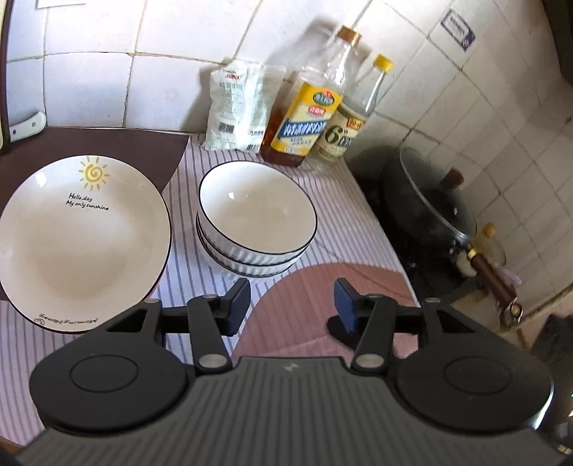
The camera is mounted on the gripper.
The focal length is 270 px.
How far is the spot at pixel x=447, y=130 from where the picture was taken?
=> 61.9 centimeters
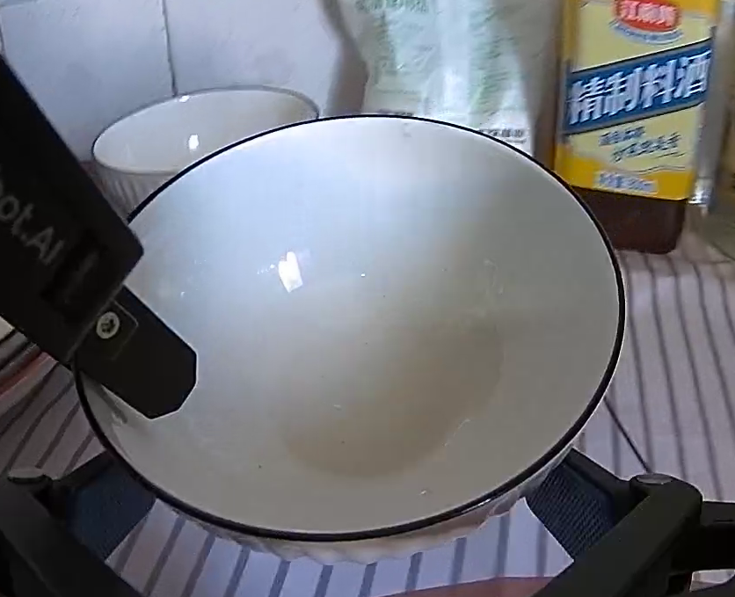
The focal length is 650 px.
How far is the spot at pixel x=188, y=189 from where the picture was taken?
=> 15.4 centimeters
